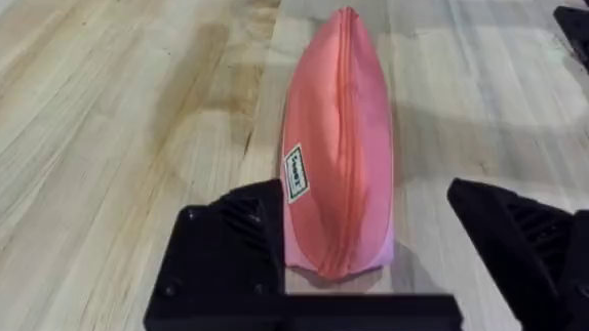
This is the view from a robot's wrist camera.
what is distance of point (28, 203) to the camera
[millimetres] approx. 257 mm
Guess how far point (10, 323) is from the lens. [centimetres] approx. 21.2 cm
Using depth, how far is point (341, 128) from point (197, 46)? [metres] approx. 0.233 m
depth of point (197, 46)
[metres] approx. 0.386 m
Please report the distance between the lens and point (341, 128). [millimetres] approx. 221 mm
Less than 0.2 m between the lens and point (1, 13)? no
